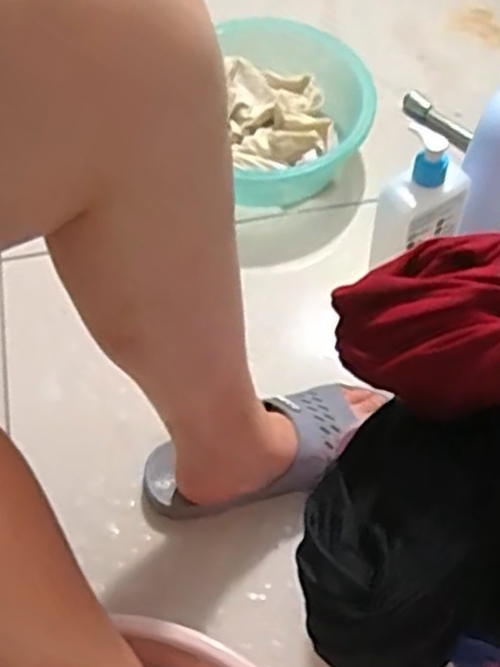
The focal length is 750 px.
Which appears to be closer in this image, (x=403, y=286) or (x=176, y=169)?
(x=403, y=286)

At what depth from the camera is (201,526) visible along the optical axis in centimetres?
71.7

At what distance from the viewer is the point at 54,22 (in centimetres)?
33.7

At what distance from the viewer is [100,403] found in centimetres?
80.5

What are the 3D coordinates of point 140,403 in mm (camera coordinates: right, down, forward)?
(-116, 78, 802)

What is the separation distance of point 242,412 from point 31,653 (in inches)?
10.00

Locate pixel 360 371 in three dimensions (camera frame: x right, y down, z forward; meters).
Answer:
(0.049, 0.018, 0.333)

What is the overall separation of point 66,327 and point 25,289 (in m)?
0.078

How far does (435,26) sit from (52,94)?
0.892m

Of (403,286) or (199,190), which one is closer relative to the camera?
(403,286)

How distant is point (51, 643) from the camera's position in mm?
406

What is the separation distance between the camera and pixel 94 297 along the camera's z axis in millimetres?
469

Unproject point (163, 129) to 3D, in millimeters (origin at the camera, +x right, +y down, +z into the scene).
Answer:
(-40, -94, 371)

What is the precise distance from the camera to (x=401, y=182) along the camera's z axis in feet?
2.463

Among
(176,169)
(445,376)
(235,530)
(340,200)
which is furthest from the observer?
(340,200)

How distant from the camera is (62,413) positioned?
800mm

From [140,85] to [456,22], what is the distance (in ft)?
2.874

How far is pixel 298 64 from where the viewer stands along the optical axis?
0.994 m

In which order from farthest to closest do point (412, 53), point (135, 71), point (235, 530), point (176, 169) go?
point (412, 53) → point (235, 530) → point (176, 169) → point (135, 71)

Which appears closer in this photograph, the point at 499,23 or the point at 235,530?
the point at 235,530

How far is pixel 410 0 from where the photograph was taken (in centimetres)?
116.1

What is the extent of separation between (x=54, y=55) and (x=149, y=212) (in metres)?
0.086

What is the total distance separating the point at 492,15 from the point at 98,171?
94.0 centimetres
